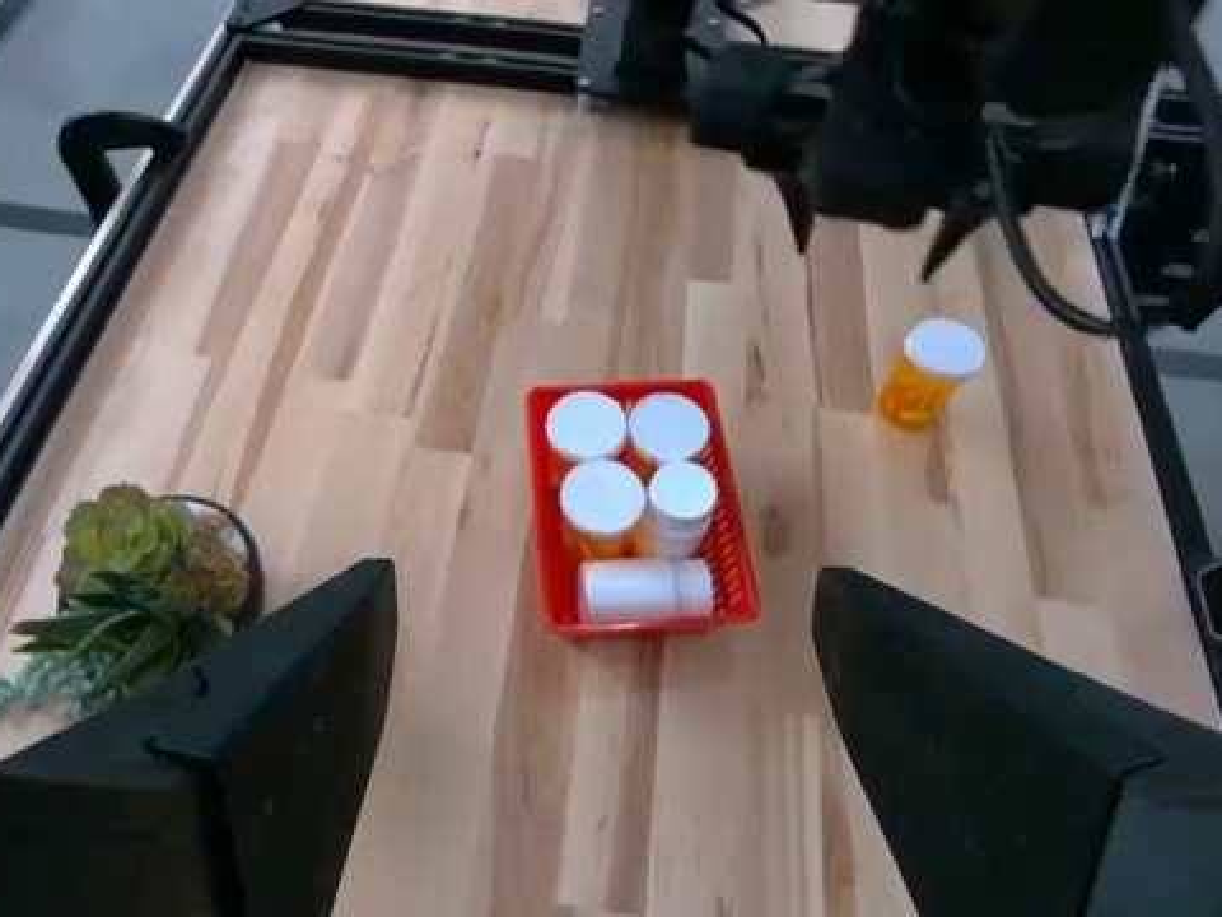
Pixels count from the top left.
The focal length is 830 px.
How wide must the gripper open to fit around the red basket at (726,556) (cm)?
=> 11.5 centimeters
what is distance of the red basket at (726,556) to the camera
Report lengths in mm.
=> 458 millimeters
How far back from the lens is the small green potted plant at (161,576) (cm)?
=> 39.1 centimeters
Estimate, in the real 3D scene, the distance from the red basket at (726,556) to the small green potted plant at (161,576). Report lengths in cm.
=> 29.1 centimeters
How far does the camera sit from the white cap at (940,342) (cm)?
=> 51.1 centimeters
